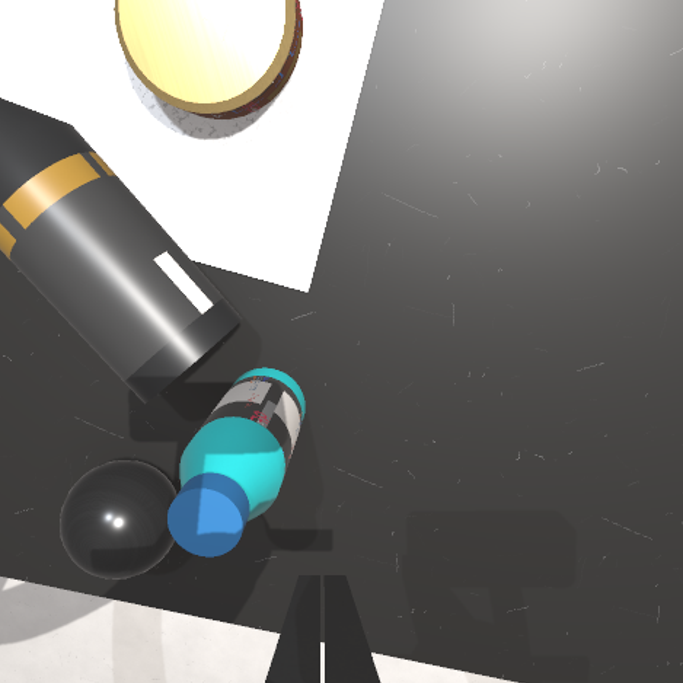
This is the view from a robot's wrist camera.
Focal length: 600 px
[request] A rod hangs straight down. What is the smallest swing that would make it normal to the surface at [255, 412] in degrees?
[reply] 90
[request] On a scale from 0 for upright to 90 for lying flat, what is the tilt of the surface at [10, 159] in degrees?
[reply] 67
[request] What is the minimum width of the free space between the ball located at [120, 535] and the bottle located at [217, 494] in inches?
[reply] 1.7
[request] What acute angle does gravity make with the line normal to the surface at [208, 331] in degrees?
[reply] 50
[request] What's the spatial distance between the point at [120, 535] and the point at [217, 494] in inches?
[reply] 4.7
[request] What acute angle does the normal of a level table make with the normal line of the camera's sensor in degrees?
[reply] 15
